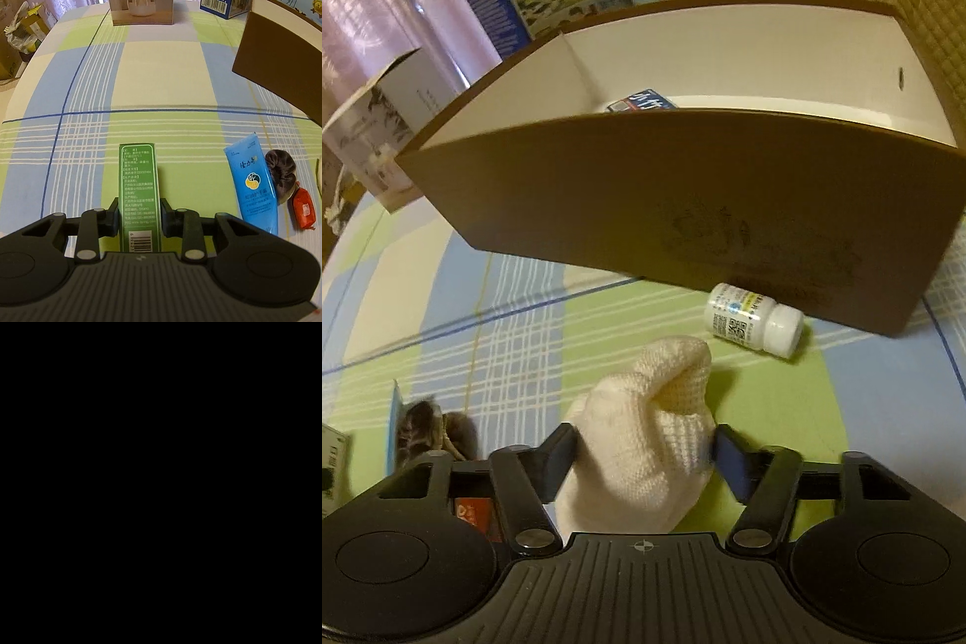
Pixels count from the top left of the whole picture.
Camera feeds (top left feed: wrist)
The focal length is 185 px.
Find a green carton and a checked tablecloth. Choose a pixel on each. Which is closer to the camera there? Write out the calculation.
Green carton: pixel (138, 191), depth ≈ 12.8 cm
Checked tablecloth: pixel (166, 82), depth ≈ 25.5 cm
Depths: 12.8 < 25.5
Closer to the camera: green carton
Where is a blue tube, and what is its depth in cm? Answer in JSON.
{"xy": [251, 183], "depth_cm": 17.1}
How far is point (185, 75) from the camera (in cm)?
25.9
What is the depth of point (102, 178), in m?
0.203
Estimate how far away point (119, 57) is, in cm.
28.6
